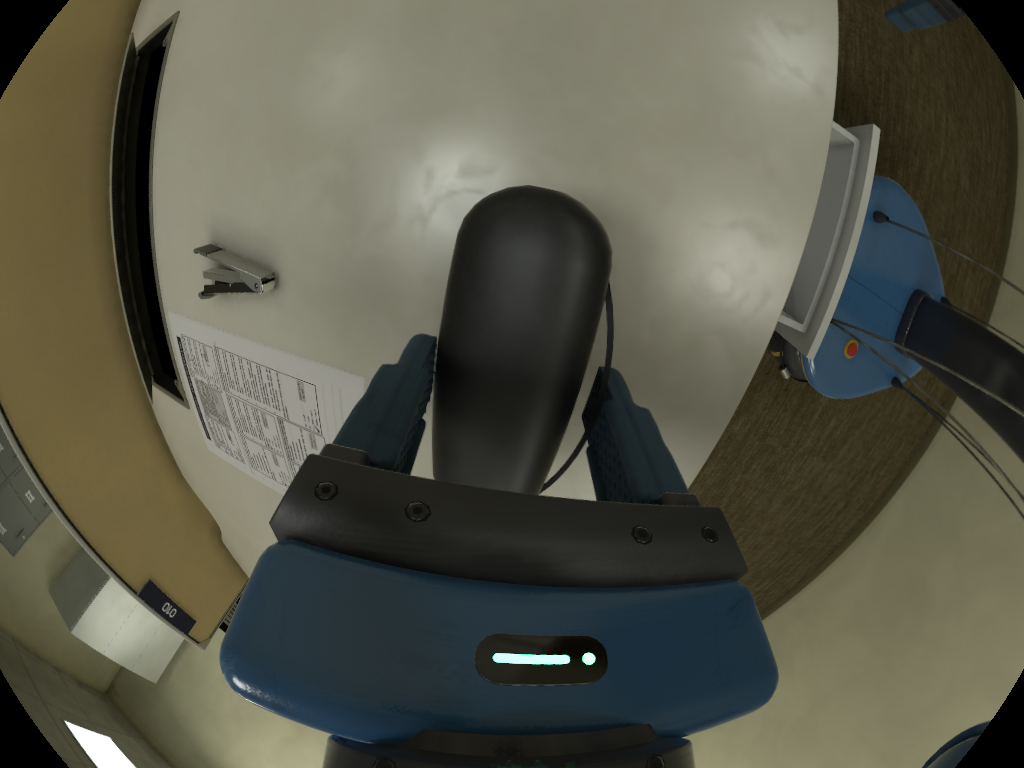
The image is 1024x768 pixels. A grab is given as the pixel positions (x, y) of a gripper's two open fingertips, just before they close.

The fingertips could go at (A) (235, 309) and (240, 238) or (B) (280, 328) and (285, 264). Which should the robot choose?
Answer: A

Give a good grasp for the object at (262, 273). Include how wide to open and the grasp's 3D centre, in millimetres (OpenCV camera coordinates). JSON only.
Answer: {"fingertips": [[236, 304], [238, 244]], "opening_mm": 53, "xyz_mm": [-221, -87, 214]}

